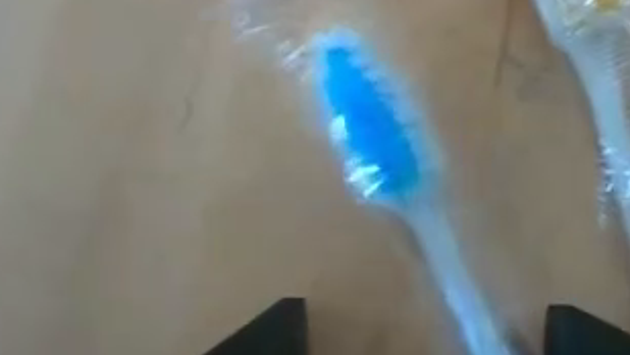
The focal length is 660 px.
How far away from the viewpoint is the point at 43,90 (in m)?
0.115

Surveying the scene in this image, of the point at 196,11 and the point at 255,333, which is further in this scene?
the point at 196,11

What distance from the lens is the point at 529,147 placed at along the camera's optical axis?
0.113 metres

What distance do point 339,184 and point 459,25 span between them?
3.6 centimetres

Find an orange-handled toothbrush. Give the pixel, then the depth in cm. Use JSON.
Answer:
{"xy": [608, 92], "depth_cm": 10.5}

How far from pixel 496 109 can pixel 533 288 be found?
0.032 metres

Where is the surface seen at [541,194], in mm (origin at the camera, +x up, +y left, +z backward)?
(-3, -39, -111)

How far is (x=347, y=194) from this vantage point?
0.112 meters

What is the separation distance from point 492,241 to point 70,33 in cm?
8.0

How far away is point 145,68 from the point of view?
11.5 centimetres

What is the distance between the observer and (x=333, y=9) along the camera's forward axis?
0.387ft

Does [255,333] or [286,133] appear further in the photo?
[286,133]

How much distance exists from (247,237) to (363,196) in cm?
2.0

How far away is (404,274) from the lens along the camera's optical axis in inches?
4.29

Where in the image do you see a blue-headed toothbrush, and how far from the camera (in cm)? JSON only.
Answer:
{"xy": [372, 129], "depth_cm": 10.6}

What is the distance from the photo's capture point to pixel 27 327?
0.352 feet

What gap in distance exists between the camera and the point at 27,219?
0.111 meters

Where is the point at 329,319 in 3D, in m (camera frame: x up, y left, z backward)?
(-0.023, -0.002, -0.108)
